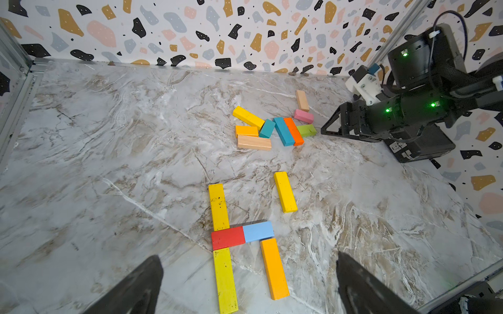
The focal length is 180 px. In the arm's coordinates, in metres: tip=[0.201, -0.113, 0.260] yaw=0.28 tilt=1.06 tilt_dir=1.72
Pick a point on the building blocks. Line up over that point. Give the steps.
Building blocks: at (224, 279)
Spot straight below the gripper: (213, 279)
Error right in the picture ≈ 0.018 m
Error up in the picture ≈ -0.001 m
Picture right, in the arm's axes = (cos(yaw), sin(yaw)) = (cos(0.28), sin(0.28)) = (0.961, 0.276)
Picture up, in the arm's axes = (-sin(yaw), cos(yaw)) = (-0.276, 0.961)
Move = error right · picture right + error up · picture up = 0.018 · (0.961, 0.276) + (-0.001) · (-0.276, 0.961) = (0.018, 0.004) m
New position = tip + move = (0.201, -0.113) + (0.018, 0.004) = (0.219, -0.109) m
Length of the move = √(0.018² + 0.004²) = 0.018 m
Lined up already (within 0.02 m)? 0.018 < 0.02, so yes
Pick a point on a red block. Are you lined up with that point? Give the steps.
Red block: at (228, 238)
Spot straight below the gripper: (213, 279)
Error right in the picture ≈ 0.020 m
Error up in the picture ≈ 0.060 m
Picture right, in the arm's axes = (cos(yaw), sin(yaw)) = (cos(0.28), sin(0.28)) = (0.961, 0.276)
Picture up, in the arm's axes = (-sin(yaw), cos(yaw)) = (-0.276, 0.961)
Move = error right · picture right + error up · picture up = 0.020 · (0.961, 0.276) + 0.060 · (-0.276, 0.961) = (0.003, 0.063) m
New position = tip + move = (0.201, -0.113) + (0.003, 0.063) = (0.204, -0.050) m
Length of the move = √(0.003² + 0.063²) = 0.063 m
Lined up (within 0.02 m)? 0.063 ≥ 0.02, so no
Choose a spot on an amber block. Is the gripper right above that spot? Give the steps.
Amber block: at (274, 267)
Spot straight below the gripper: (213, 279)
Error right in the picture ≈ 0.107 m
Error up in the picture ≈ 0.016 m
Picture right, in the arm's axes = (cos(yaw), sin(yaw)) = (cos(0.28), sin(0.28)) = (0.961, 0.276)
Picture up, in the arm's axes = (-sin(yaw), cos(yaw)) = (-0.276, 0.961)
Move = error right · picture right + error up · picture up = 0.107 · (0.961, 0.276) + 0.016 · (-0.276, 0.961) = (0.098, 0.045) m
New position = tip + move = (0.201, -0.113) + (0.098, 0.045) = (0.299, -0.068) m
Length of the move = √(0.098² + 0.045²) = 0.108 m
Lined up (within 0.02 m)? 0.108 ≥ 0.02, so no
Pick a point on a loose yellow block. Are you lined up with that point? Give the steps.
Loose yellow block: at (285, 191)
Spot straight below the gripper: (213, 279)
Error right in the picture ≈ 0.145 m
Error up in the picture ≈ 0.159 m
Picture right, in the arm's axes = (cos(yaw), sin(yaw)) = (cos(0.28), sin(0.28)) = (0.961, 0.276)
Picture up, in the arm's axes = (-sin(yaw), cos(yaw)) = (-0.276, 0.961)
Move = error right · picture right + error up · picture up = 0.145 · (0.961, 0.276) + 0.159 · (-0.276, 0.961) = (0.095, 0.193) m
New position = tip + move = (0.201, -0.113) + (0.095, 0.193) = (0.296, 0.080) m
Length of the move = √(0.095² + 0.193²) = 0.215 m
Lined up (within 0.02 m)? 0.215 ≥ 0.02, so no
